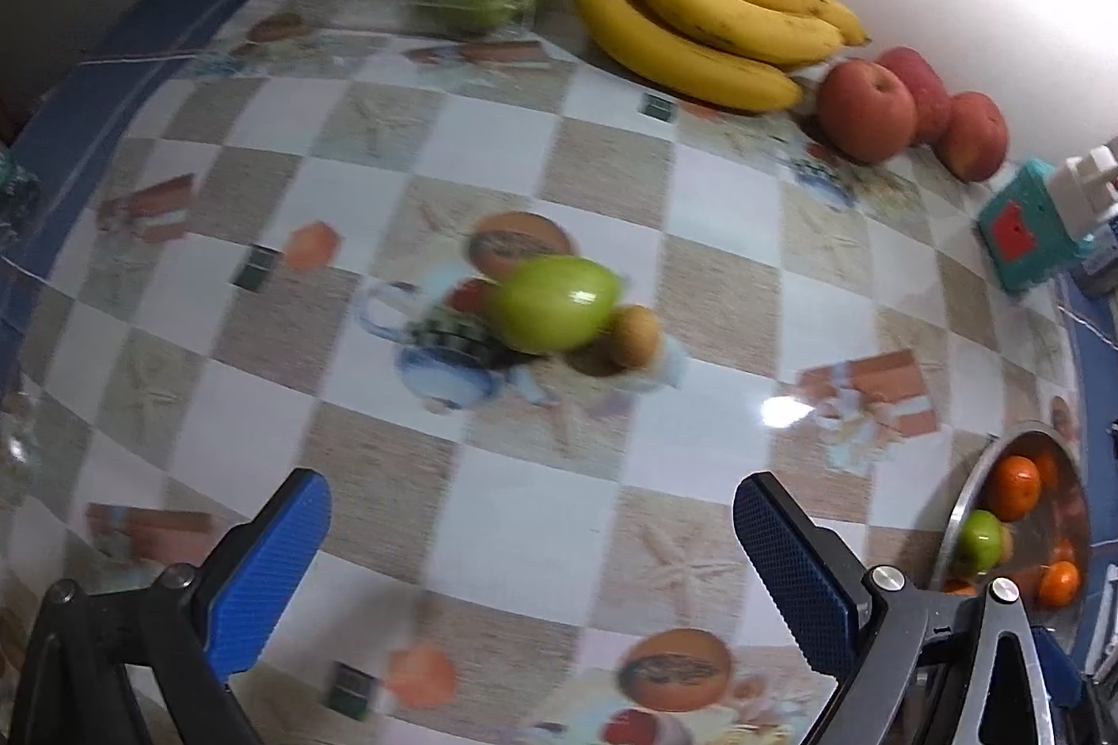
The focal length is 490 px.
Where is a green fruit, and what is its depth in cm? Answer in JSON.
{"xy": [553, 302], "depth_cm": 18.5}
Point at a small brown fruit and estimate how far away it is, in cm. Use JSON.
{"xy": [635, 333], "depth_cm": 19.4}
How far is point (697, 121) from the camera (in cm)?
26.8
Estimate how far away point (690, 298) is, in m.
0.225
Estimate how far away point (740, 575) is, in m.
0.178
